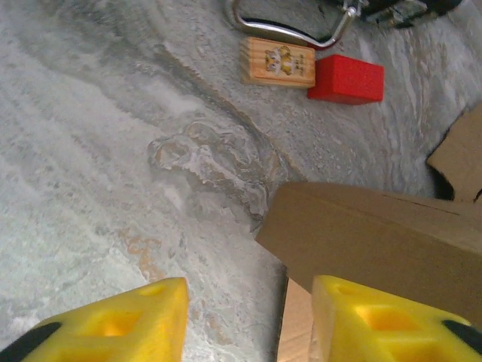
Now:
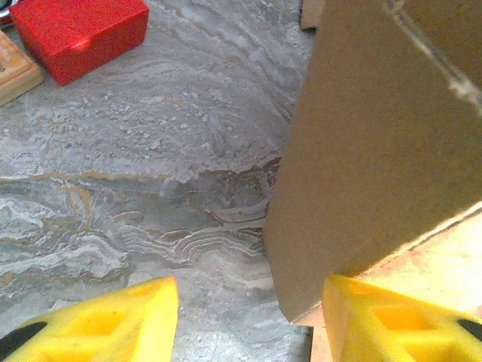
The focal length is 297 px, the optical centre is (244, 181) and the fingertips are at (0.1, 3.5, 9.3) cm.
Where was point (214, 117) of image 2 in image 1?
[353, 175]
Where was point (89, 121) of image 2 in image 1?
[304, 126]
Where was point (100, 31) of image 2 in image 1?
[351, 93]
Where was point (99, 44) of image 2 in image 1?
[342, 95]
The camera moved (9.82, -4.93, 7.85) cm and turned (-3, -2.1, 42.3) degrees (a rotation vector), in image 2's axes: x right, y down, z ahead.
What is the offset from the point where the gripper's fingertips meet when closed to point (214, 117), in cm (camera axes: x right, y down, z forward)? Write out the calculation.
Match in image 1: (353, 175)
Lens distortion: small
Without the rotation = (353, 175) rotated by (3, 2.1, -42.3) degrees = (327, 83)
Shift in x = 327 − 214 = 113 px
Pixels from centre = 327 − 244 = 83 px
Depth = (focal length × move right − pixels from centre × move ahead) ÷ shift = (297 × 9.82 − 83 × 7.85) ÷ 113 = (2916.54 − 651.55) ÷ 113 = 2264.99 ÷ 113 = 20.0 cm
Right of the camera = (x − centre x) × depth ÷ focal length = (214 − 244) × 20.0 ÷ 297 = -2.0 cm
Down from the camera = (y − centre y) × depth ÷ focal length = (117 − 181) × 20.0 ÷ 297 = -4.3 cm
From the fingertips = (right, down, depth) − fingertips = (-2.0, -4.3, 20.0) − (0.1, 3.5, 9.3) = (-2.1, -7.8, 10.7) cm
Between the fingers? no
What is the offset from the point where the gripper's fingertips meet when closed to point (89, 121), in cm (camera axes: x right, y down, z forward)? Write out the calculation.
Match in image 1: (304, 126)
Lens distortion: small
Without the rotation = (304, 126) rotated by (3, 2.1, -42.3) degrees = (256, 80)
Shift in x = 256 − 89 = 167 px
Pixels from centre = 256 − 244 = 12 px
Depth = (focal length × move right − pixels from centre × move ahead) ÷ shift = (297 × 9.82 − 12 × 7.85) ÷ 167 = (2916.54 − 94.2) ÷ 167 = 2822.34 ÷ 167 = 16.9 cm
Right of the camera ≈ -9.0 cm
Down from the camera ≈ -3.5 cm
From the fingertips = (right, down, depth) − fingertips = (-9.0, -3.5, 16.9) − (0.1, 3.5, 9.3) = (-9.1, -7.0, 7.6) cm
Between the fingers? no
